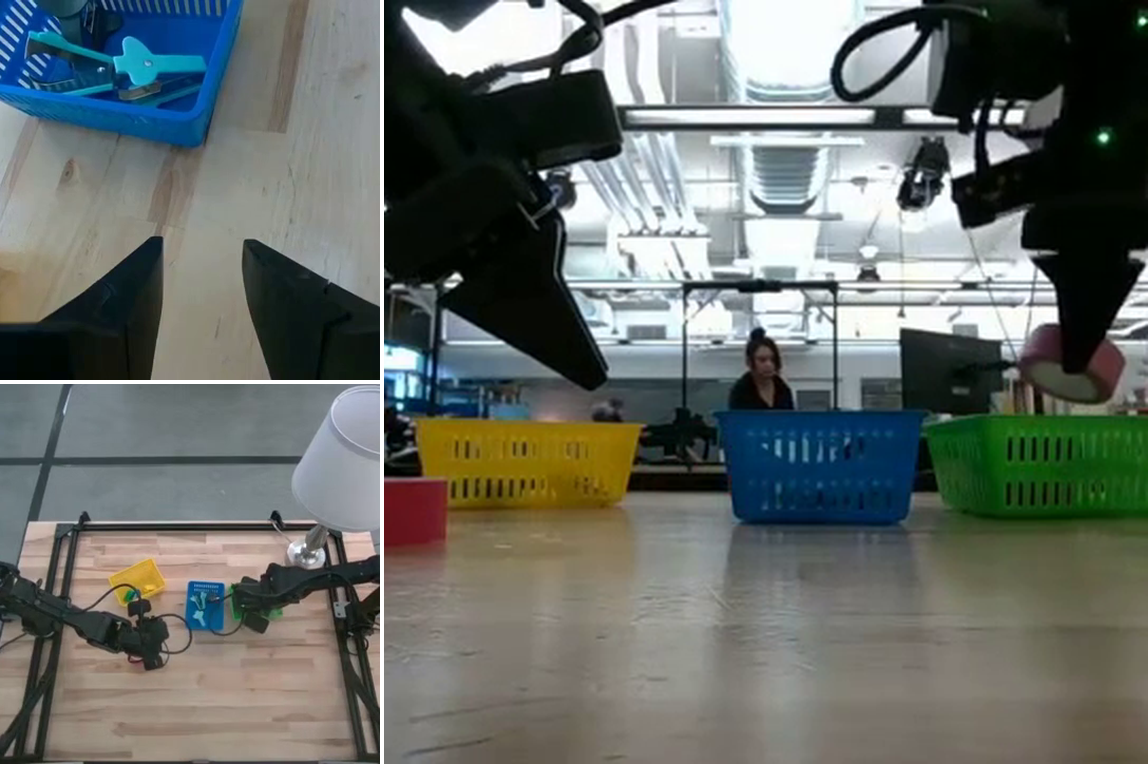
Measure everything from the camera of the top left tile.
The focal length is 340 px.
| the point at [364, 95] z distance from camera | 196mm. |
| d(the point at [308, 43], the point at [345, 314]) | 195mm. |
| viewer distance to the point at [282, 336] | 77mm. |
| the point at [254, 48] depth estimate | 221mm. |
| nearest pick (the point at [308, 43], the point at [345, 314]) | The point at [345, 314]. |
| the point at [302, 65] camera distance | 210mm. |
